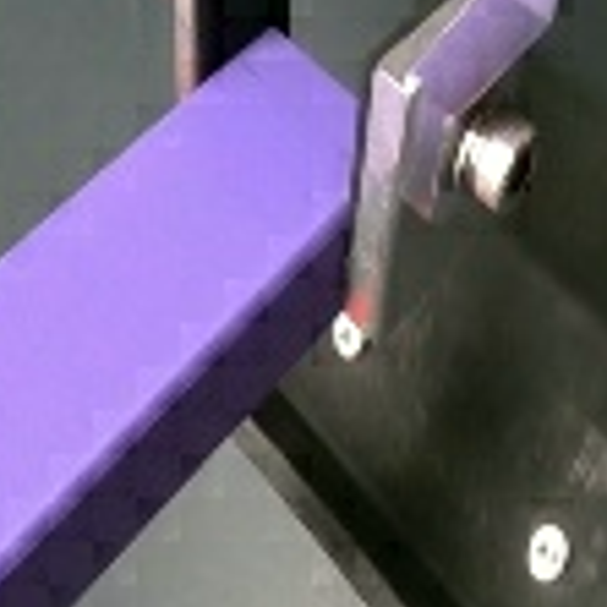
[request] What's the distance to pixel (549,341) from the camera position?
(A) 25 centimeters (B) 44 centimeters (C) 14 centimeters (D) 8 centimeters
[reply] (A) 25 centimeters
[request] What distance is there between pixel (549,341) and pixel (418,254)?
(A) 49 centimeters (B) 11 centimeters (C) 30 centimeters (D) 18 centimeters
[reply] (B) 11 centimeters
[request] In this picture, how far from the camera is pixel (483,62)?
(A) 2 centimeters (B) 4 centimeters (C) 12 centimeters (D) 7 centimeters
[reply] (C) 12 centimeters
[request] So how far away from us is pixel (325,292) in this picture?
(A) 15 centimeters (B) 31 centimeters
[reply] (A) 15 centimeters
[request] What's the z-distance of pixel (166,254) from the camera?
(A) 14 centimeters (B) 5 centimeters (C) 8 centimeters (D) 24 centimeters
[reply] (A) 14 centimeters
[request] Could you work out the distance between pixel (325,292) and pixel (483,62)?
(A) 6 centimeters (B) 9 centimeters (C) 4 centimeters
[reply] (C) 4 centimeters
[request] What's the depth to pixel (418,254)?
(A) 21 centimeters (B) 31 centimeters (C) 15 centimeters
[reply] (C) 15 centimeters
